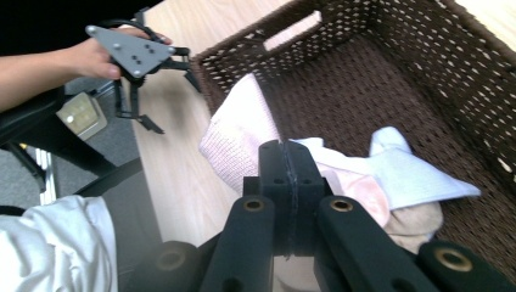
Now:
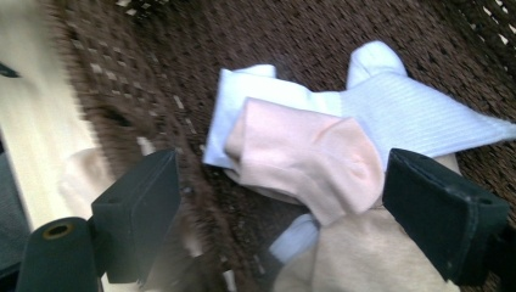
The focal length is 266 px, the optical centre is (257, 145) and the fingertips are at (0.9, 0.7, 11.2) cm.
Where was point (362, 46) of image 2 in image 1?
[380, 129]
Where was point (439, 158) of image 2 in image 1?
[424, 204]
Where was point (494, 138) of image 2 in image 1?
[458, 194]
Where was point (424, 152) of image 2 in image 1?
[415, 200]
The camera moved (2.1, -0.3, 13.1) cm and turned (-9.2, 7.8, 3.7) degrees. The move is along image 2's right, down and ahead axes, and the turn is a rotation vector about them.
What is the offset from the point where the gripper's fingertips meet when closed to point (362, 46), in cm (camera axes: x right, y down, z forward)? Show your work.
In image 1: (380, 129)
Lens distortion: small
Corrected for the turn = (380, 129) rotated by (9.2, -7.8, -3.7) degrees = (338, 81)
Disparity in y = 81 - 46 = 35 px
Pixels from centre = 81 - 145 = -64 px
Depth = (focal length · move down - pixels from centre · move ahead) / disparity = (266 · (-0.3) - (-64) · 13.1) / 35 = (-79.8 - (-838.4)) / 35 = 758.6 / 35 = 21.7 cm
Right of the camera = (x - centre x) · depth / focal length = (362 - 257) · 21.7 / 266 = 8.6 cm
Down from the camera = (y - centre y) · depth / focal length = (46 - 145) · 21.7 / 266 = -8.1 cm
From the fingertips = (right, down, depth) - fingertips = (8.6, -8.1, 21.7) - (0.9, 0.7, 11.2) = (7.7, -8.8, 10.5) cm
Between the fingers? no
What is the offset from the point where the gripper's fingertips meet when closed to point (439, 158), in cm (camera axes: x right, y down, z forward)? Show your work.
In image 1: (424, 204)
Lens distortion: small
Corrected for the turn = (424, 204) rotated by (9.2, -7.8, -3.7) degrees = (377, 149)
Disparity in x = 377 - 439 = -62 px
Pixels from centre = 377 - 257 = 120 px
Depth = (focal length · move right - pixels from centre · move ahead) / disparity = (266 · 2.1 - 120 · 13.1) / (-62) = (558.6 - 1572) / (-62) = -1013.4 / (-62) = 16.3 cm
Right of the camera = (x - centre x) · depth / focal length = (439 - 257) · 16.3 / 266 = 11.2 cm
Down from the camera = (y - centre y) · depth / focal length = (158 - 145) · 16.3 / 266 = 0.8 cm
From the fingertips = (right, down, depth) - fingertips = (11.2, 0.8, 16.3) - (0.9, 0.7, 11.2) = (10.3, 0.1, 5.1) cm
Between the fingers? no
